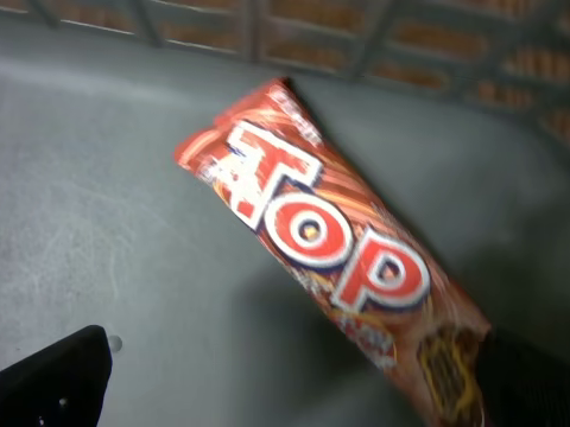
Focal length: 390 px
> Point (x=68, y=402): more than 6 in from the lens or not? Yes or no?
no
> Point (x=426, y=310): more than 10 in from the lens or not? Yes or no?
no
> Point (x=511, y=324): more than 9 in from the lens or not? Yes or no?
no
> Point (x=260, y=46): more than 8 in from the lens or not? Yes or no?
no
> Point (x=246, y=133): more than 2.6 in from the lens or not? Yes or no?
yes
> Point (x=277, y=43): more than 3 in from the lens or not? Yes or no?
yes
